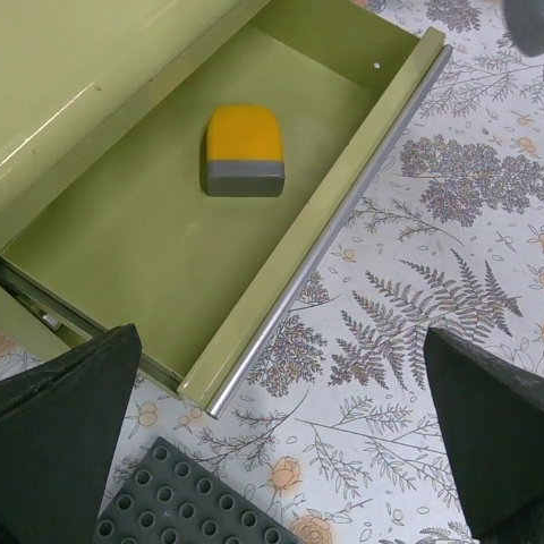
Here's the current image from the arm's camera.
Query: What distance separates the drawer at (145, 254) from the camera? I need it in mm.
Result: 261 mm
Query: How far do I shift left or right to line up with the drawer at (145, 254)? I need it in mm.
Result: Left 74 mm
